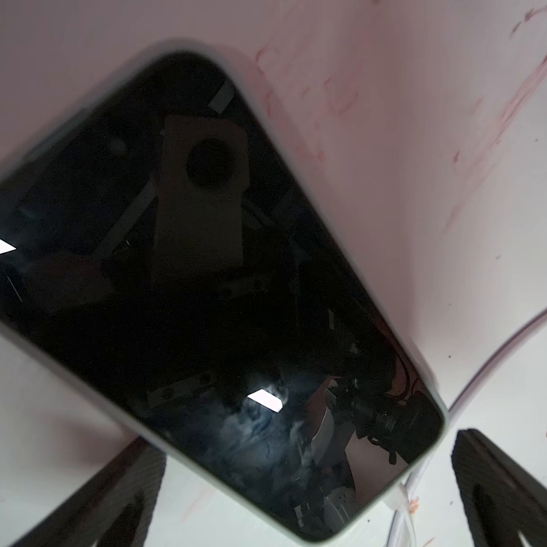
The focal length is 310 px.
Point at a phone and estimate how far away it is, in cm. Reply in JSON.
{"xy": [143, 249], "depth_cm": 7.1}
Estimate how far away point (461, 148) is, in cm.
10.2
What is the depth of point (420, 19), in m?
0.086
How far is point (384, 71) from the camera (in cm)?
8.7
